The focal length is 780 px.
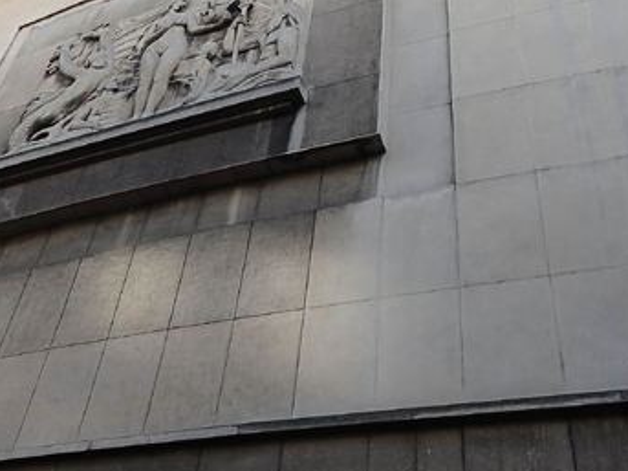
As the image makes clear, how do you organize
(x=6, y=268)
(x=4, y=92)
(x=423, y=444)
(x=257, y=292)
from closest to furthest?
1. (x=423, y=444)
2. (x=257, y=292)
3. (x=6, y=268)
4. (x=4, y=92)

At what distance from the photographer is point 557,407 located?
20.9 ft

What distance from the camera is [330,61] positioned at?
9.89m

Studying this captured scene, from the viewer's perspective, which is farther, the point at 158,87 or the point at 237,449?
the point at 158,87

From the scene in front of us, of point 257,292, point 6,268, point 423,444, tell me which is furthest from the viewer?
point 6,268

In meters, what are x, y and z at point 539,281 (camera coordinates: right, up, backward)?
(1.99, -0.39, -7.22)

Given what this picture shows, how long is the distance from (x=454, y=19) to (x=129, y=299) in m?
5.24

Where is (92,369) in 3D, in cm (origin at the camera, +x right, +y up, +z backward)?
(-240, -143, -842)

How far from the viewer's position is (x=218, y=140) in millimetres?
9787

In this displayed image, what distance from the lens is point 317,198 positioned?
8.73 m

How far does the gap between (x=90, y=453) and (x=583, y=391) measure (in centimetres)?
452

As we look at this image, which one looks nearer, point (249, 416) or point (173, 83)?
point (249, 416)

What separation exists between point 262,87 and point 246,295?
2.90 m

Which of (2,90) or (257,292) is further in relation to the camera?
(2,90)

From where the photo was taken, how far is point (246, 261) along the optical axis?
8.58 m

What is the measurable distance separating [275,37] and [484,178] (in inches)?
152

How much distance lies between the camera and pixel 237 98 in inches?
384

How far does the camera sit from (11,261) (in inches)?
404

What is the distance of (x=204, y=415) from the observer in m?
7.54

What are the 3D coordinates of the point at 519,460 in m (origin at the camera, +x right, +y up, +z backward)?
(1.56, -1.72, -6.36)

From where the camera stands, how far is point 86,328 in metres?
8.86

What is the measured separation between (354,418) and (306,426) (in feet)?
1.41

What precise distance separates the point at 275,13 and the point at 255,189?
10.2ft
